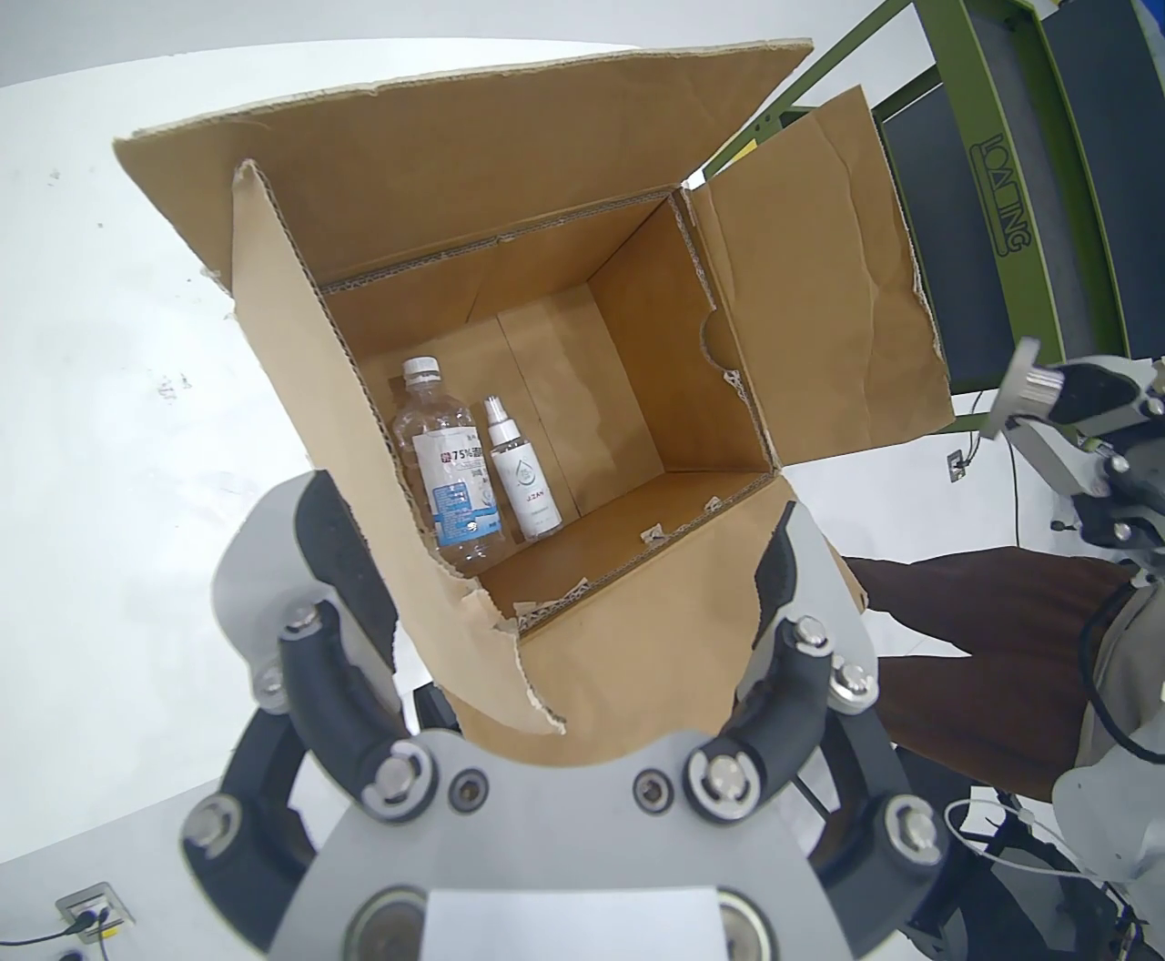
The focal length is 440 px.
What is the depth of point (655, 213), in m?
0.341
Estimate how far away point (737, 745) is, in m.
0.063
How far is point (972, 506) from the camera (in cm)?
181.6
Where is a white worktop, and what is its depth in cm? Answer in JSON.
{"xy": [108, 410], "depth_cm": 31.6}
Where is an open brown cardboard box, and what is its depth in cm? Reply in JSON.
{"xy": [663, 366], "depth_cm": 42.2}
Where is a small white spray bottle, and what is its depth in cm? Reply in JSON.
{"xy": [521, 484], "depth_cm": 40.6}
